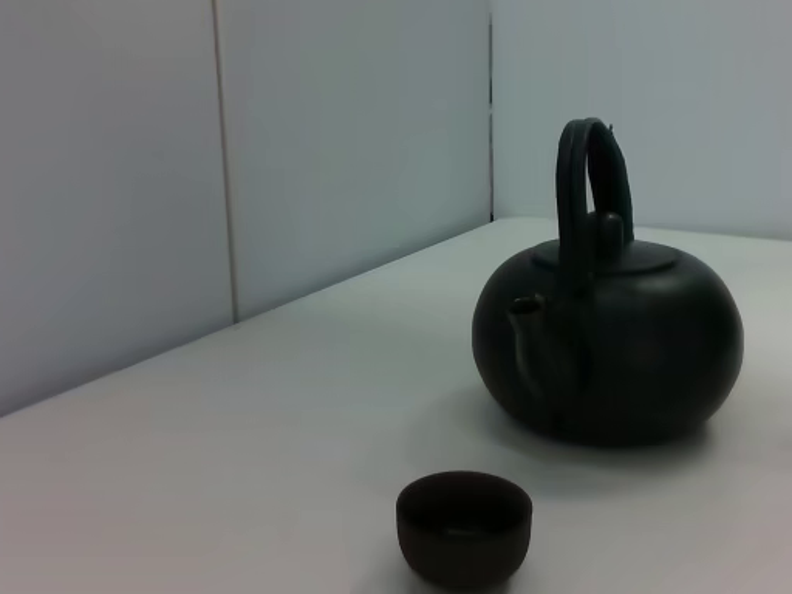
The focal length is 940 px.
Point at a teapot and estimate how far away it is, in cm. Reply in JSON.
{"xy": [607, 330], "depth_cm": 42.9}
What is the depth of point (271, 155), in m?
0.697
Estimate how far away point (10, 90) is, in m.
0.517
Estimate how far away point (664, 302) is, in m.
0.439
